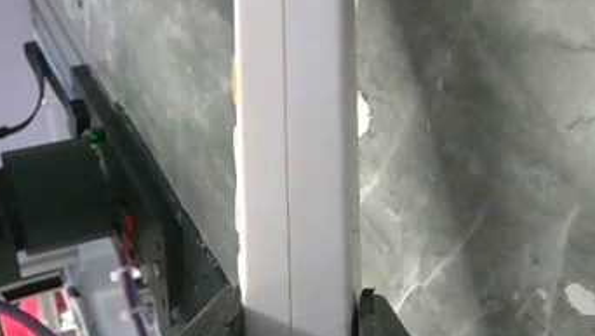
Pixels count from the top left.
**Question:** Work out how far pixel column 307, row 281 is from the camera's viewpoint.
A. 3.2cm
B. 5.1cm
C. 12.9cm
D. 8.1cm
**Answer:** C

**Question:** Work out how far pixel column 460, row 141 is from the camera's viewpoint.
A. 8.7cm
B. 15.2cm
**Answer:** B

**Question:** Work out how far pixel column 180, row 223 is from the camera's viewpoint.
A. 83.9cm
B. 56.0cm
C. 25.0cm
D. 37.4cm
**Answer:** D

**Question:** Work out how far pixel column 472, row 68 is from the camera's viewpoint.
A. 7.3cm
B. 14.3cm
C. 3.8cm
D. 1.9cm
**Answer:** B

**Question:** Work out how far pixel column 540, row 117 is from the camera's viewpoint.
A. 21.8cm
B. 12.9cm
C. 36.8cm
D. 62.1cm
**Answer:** B

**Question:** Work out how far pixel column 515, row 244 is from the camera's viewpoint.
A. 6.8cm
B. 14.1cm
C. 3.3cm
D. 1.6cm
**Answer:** B

